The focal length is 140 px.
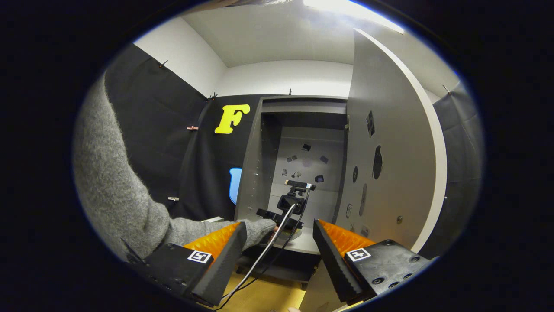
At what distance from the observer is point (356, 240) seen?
76 mm

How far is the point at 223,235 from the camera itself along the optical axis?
0.099 metres

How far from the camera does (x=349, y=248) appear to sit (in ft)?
0.225
